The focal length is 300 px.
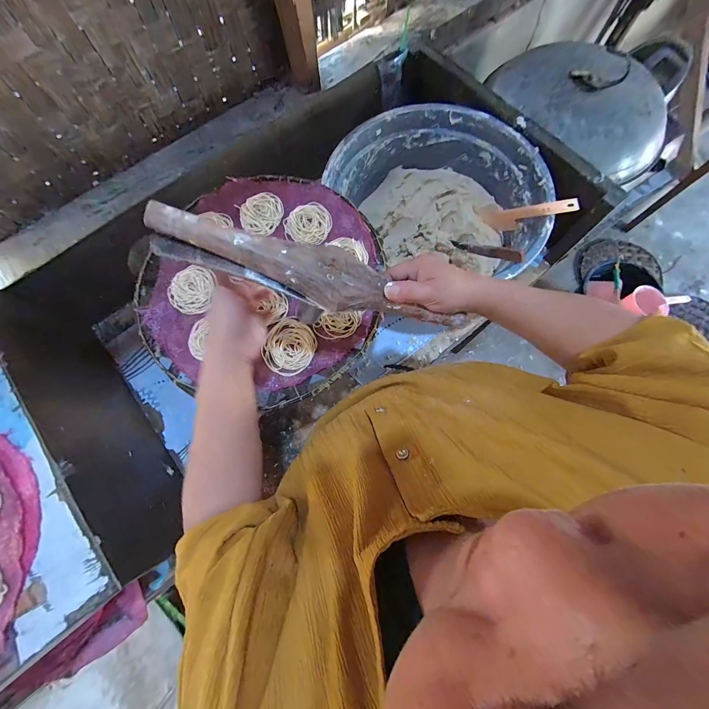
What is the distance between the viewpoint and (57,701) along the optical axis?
0.76 m

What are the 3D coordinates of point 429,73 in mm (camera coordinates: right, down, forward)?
(156, -580, 625)

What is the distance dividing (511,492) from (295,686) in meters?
0.17

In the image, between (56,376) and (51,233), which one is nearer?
(56,376)

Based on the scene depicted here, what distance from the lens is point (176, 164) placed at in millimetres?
673

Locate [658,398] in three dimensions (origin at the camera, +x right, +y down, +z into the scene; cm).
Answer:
(22.6, 3.2, 22.5)

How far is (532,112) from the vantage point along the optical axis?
72.7cm

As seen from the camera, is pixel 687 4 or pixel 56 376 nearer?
pixel 56 376

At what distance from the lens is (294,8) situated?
0.56 metres

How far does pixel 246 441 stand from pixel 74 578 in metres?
0.26

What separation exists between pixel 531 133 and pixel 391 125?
275 millimetres

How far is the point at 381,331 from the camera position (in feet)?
2.19

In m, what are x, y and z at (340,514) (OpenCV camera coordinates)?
(-0.011, 0.129, 0.244)

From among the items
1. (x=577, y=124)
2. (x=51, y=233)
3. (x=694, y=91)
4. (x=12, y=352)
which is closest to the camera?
(x=12, y=352)

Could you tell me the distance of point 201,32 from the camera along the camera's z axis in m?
0.57

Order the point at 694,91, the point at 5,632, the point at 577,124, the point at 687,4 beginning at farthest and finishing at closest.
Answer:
the point at 687,4 → the point at 694,91 → the point at 577,124 → the point at 5,632

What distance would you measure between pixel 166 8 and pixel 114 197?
34.7 centimetres

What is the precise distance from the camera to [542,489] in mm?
201

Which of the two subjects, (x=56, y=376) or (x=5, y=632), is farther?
(x=56, y=376)

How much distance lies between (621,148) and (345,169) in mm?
686

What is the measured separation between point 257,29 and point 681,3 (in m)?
1.70

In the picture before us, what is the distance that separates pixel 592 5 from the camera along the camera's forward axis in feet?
3.53

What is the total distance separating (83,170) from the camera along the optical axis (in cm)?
63.2
